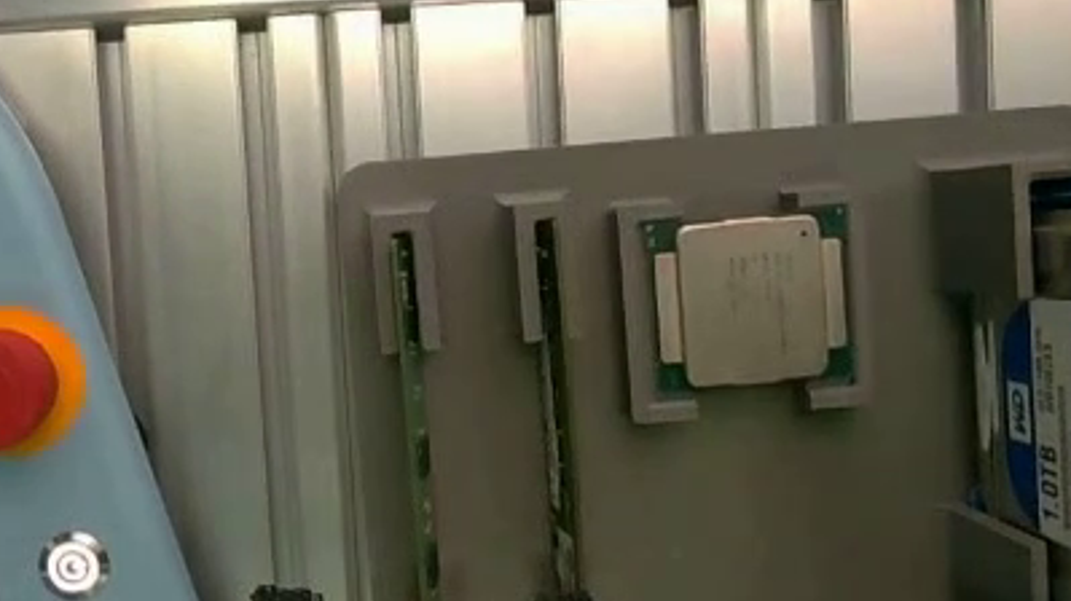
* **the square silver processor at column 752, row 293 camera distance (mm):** 275
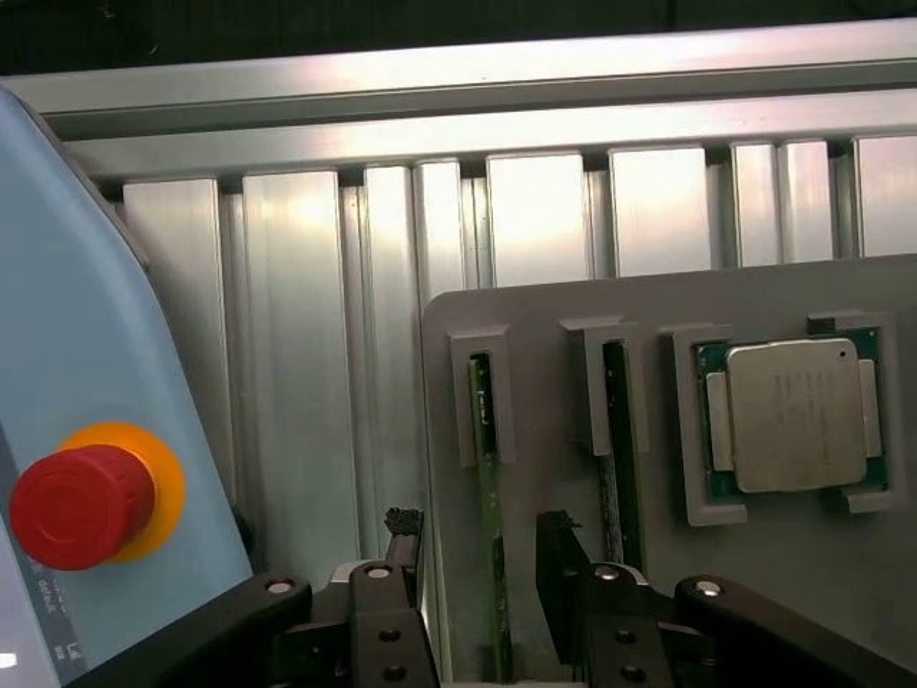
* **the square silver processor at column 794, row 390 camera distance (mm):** 161
